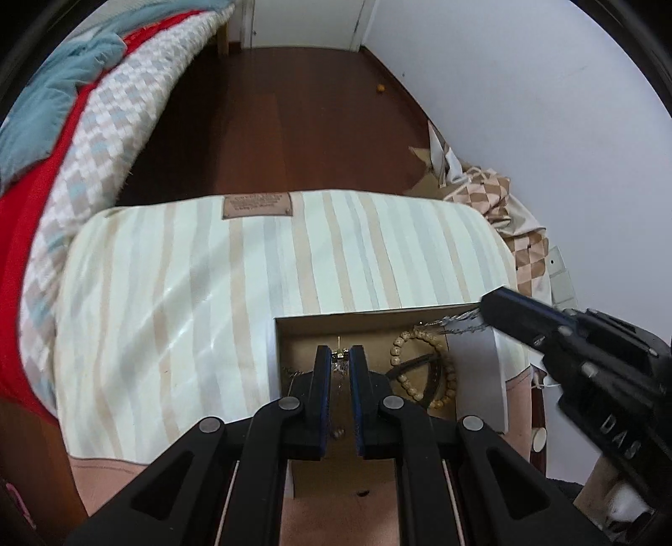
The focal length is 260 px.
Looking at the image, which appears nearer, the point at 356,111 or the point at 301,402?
the point at 301,402

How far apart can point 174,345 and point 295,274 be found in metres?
0.132

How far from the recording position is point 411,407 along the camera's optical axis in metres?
0.076

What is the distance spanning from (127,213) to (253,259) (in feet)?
0.586

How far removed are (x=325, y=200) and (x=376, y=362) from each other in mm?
179

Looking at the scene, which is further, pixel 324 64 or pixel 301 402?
pixel 324 64

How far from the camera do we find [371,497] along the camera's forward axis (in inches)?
7.07

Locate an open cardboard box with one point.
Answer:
(369, 321)

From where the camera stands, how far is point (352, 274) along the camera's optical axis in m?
0.253

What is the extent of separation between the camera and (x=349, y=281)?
250 millimetres

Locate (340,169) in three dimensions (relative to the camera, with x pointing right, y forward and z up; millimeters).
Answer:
(10, 894, 429)

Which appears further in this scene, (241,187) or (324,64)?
(324,64)

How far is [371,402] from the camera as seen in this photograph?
81 mm

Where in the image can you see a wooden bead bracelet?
(423,370)

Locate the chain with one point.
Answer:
[455,321]

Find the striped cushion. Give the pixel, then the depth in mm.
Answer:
(210, 294), 212 mm

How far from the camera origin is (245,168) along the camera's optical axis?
2.650ft

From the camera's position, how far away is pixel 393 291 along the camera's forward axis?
0.257m

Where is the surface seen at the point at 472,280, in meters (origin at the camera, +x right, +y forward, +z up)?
(0.162, 0.282, 0.005)

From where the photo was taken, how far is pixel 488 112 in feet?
2.333

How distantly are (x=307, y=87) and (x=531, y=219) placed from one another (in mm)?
1241
